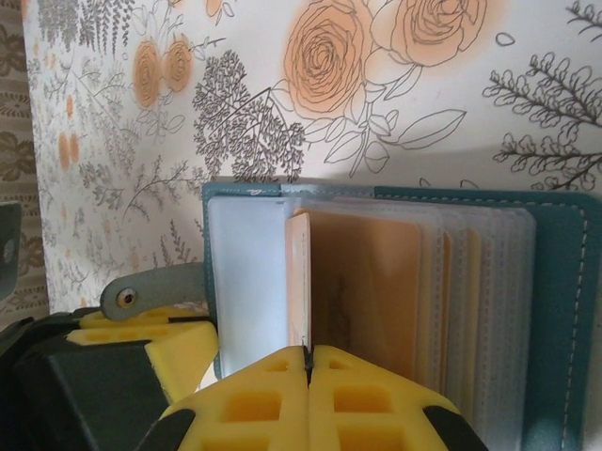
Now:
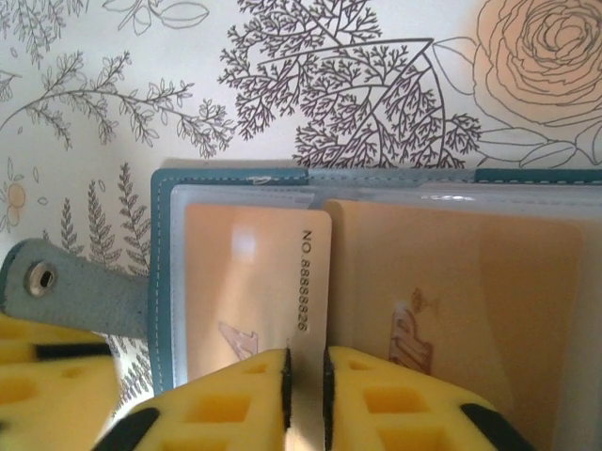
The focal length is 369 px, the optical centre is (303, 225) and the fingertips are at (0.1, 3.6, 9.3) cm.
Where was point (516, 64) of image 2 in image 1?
[306, 83]
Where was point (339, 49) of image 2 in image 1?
[236, 112]
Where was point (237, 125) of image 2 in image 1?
[208, 175]
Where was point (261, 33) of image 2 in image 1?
[205, 118]
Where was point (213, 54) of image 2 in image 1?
[191, 140]
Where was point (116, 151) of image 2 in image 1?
[166, 214]
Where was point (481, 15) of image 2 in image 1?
[285, 63]
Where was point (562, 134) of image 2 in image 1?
[337, 113]
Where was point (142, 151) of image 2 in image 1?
[176, 209]
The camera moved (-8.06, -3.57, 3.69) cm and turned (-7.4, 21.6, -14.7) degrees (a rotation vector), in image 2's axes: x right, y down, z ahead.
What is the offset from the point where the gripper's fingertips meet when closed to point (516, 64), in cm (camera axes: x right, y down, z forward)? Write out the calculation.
In image 1: (306, 83)
Lens distortion: small
Corrected for the turn = (306, 83) rotated by (7.4, -21.6, 14.7) degrees = (206, 3)
Disparity in x = 206 − 516 = -310 px
Pixels from centre = 206 − 303 = -97 px
Depth = (focal length × move right − pixels from centre × move ahead) / disparity = (369 × (-8.06) − (-97) × 3.69) / (-310) = (-2974.14 − (-357.93)) / (-310) = -2616.21 / (-310) = 8.4 cm
Right of the camera = (x − centre x) × depth / focal length = (516 − 303) × 8.4 / 369 = 4.8 cm
Down from the camera = (y − centre y) × depth / focal length = (64 − 225) × 8.4 / 369 = -3.7 cm
From the fingertips = (right, down, depth) − fingertips = (4.8, -3.7, 8.4) − (0.1, 3.6, 9.3) = (4.7, -7.3, -0.9) cm
Between the fingers? no
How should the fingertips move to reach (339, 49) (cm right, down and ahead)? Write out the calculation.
In image 1: (236, 112)
Lens distortion: small
Corrected for the turn = (236, 112) rotated by (7.4, -21.6, 14.7) degrees = (113, 0)
Disparity in x = 113 − 339 = -226 px
Pixels from centre = 113 − 303 = -190 px
Depth = (focal length × move right − pixels from centre × move ahead) / disparity = (369 × (-8.06) − (-190) × 3.69) / (-226) = (-2974.14 − (-701.1)) / (-226) = -2273.04 / (-226) = 10.1 cm
Right of the camera = (x − centre x) × depth / focal length = (339 − 303) × 10.1 / 369 = 1.0 cm
Down from the camera = (y − centre y) × depth / focal length = (49 − 225) × 10.1 / 369 = -4.8 cm
From the fingertips = (right, down, depth) − fingertips = (1.0, -4.8, 10.1) − (0.1, 3.6, 9.3) = (0.9, -8.4, 0.8) cm
Between the fingers? no
